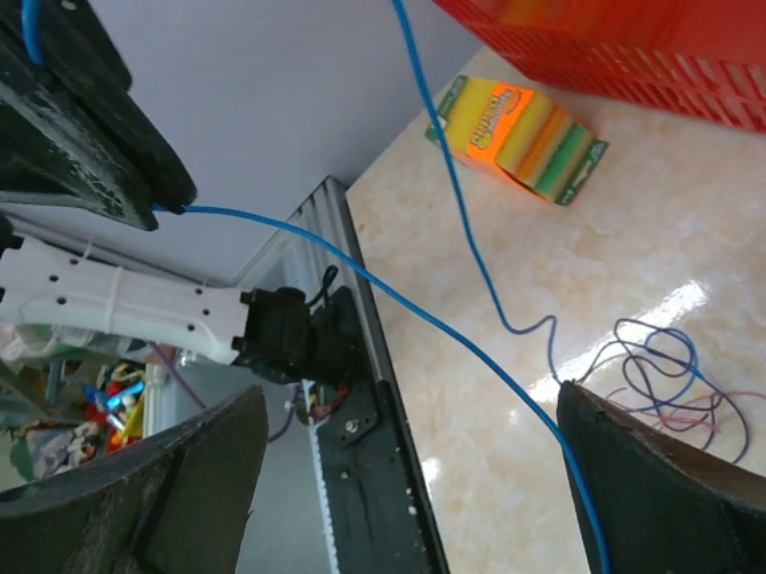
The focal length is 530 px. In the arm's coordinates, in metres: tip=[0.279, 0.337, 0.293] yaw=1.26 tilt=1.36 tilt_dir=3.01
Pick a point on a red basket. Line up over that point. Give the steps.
Red basket: pixel (757, 66)
Where the gripper would land: (689, 488)
Error right in the image ≈ 0.107 m
Error up in the image ≈ 0.204 m
Image right, in the arm's axes = (cos(yaw), sin(yaw)) = (cos(1.26), sin(1.26)) = (0.306, 0.952)
Image up, in the arm's axes = (-sin(yaw), cos(yaw)) = (-0.952, 0.306)
Move = error right * image right + error up * image up = 0.107 * (0.306, 0.952) + 0.204 * (-0.952, 0.306) = (-0.161, 0.164) m
Goal = tip + move = (0.279, 0.337) + (-0.161, 0.164) = (0.118, 0.501) m
Distance to move = sqrt((-0.161)^2 + 0.164^2) = 0.230 m
Lined up before the move (within 0.02 m)? 0.230 >= 0.02, so no
